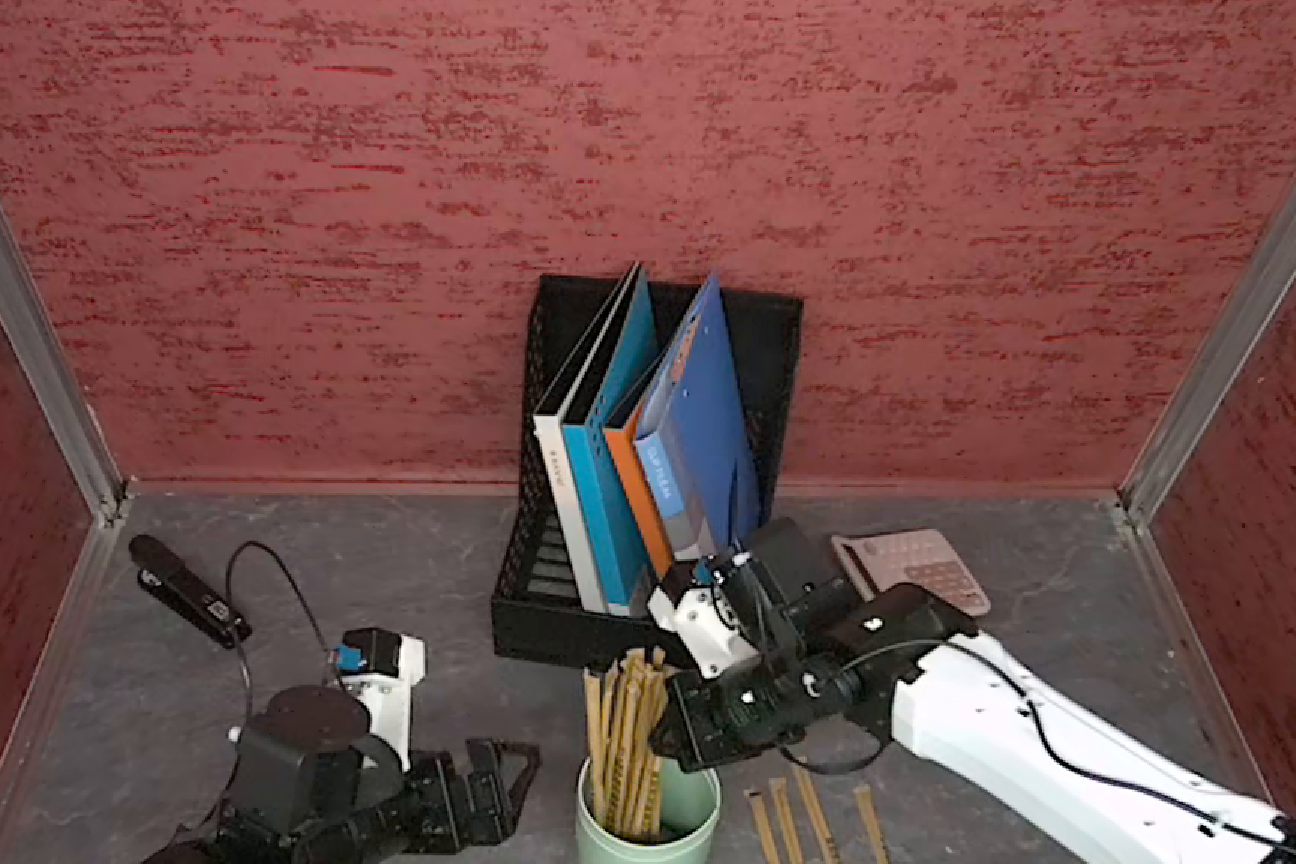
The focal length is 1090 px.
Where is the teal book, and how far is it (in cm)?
(603, 521), 92.4 cm
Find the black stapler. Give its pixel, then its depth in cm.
(162, 576), 110.9 cm
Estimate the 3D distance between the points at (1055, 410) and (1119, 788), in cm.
77.6
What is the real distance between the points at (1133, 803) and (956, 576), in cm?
66.5
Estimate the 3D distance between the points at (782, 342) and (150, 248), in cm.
60.5
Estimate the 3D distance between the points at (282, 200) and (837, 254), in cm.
51.4
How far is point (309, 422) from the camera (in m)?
1.19
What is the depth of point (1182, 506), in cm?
120.2
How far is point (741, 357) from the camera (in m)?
1.07
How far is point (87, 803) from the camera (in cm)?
98.9
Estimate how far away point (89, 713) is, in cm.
104.4
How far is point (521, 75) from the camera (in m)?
0.89
